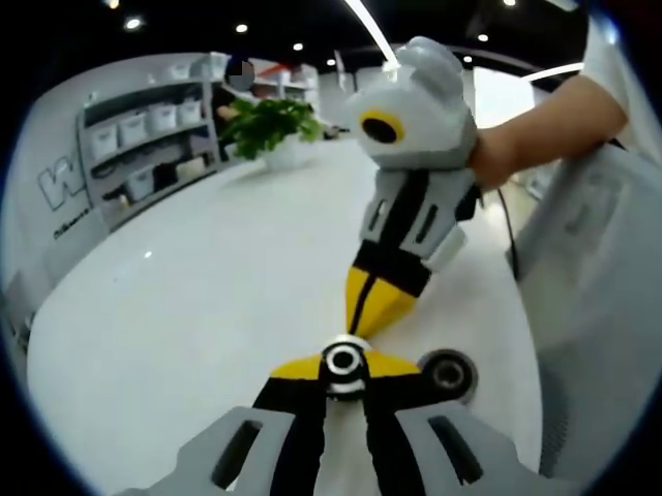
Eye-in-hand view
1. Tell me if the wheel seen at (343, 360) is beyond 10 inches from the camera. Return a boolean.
false
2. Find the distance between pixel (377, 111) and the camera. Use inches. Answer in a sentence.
Judging by eye, pixel (377, 111) is 4.0 inches from the camera.
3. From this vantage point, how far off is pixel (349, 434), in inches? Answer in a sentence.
The distance from the camera to pixel (349, 434) comes out to 3.8 inches.
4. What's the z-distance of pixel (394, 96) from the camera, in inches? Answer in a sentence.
From where the picture was taken, pixel (394, 96) is about 3.6 inches away.
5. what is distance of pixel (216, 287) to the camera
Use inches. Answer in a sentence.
The distance between the lens and pixel (216, 287) is 8.6 inches.
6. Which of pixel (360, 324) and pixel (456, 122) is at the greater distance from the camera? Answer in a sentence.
Checking pixel (360, 324) against pixel (456, 122), the farther from the camera turns out to be pixel (360, 324).
